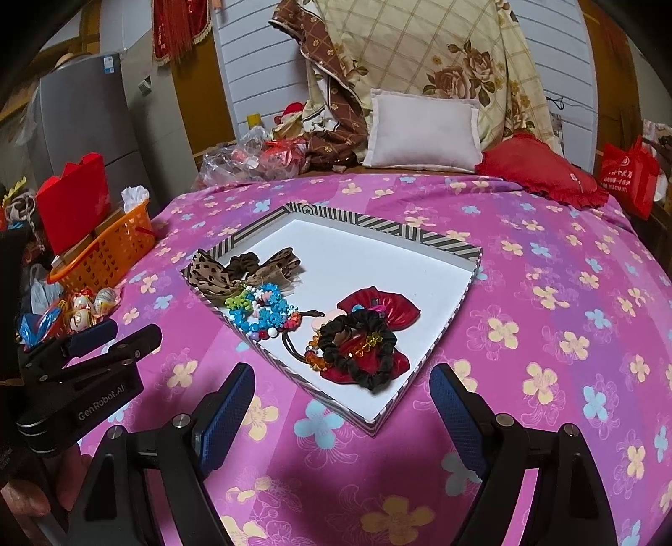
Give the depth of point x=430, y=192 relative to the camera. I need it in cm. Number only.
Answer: 43.5
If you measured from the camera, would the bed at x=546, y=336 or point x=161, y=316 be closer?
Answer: bed at x=546, y=336
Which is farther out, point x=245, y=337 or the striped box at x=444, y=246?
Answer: striped box at x=444, y=246
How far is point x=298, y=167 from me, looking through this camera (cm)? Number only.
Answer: 81.4
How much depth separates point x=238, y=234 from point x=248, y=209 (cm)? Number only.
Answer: 16.0
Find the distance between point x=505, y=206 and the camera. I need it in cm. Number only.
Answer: 41.6
